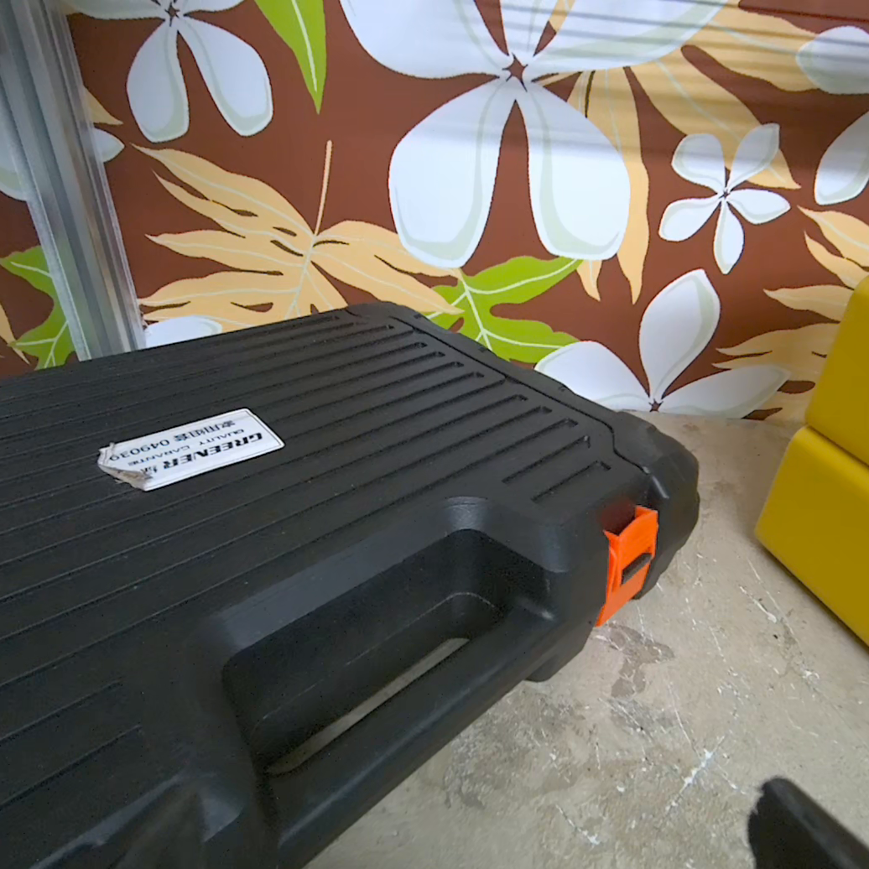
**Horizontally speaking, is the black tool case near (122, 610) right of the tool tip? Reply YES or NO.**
NO

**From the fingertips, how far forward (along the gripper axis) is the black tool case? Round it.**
About 7 cm

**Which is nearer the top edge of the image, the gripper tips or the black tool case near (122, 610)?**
The black tool case near (122, 610)

